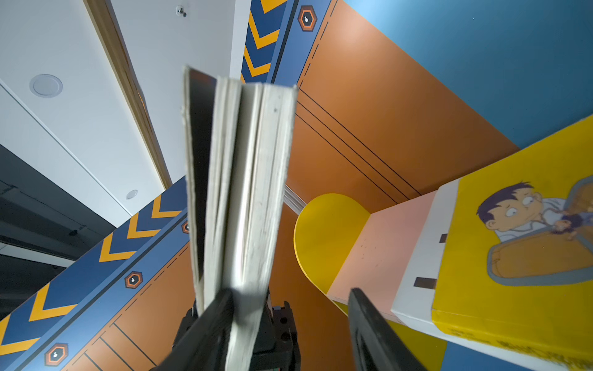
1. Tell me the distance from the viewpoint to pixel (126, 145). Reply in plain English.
Relative to the camera, pixel (126, 145) sits at a depth of 188.9 centimetres.
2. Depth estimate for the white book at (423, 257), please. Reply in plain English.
Relative to the camera, the white book at (423, 257) sits at a depth of 22.1 centimetres.
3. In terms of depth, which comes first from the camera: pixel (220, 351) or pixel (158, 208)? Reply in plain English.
Out of pixel (220, 351) and pixel (158, 208), closest to the camera is pixel (220, 351).
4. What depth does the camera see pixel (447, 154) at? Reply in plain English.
Along the camera's viewing axis, pixel (447, 154) is 44.4 centimetres out.
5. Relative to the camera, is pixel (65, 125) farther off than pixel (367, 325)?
yes
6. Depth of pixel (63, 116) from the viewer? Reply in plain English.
In this image, the depth of pixel (63, 116) is roughly 135.0 centimetres.
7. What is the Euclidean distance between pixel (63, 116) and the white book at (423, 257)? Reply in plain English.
In the real scene, pixel (63, 116) and the white book at (423, 257) are separated by 202.2 centimetres, point to point.
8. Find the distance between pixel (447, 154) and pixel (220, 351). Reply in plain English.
The real-world distance between pixel (447, 154) and pixel (220, 351) is approximately 52.8 centimetres.
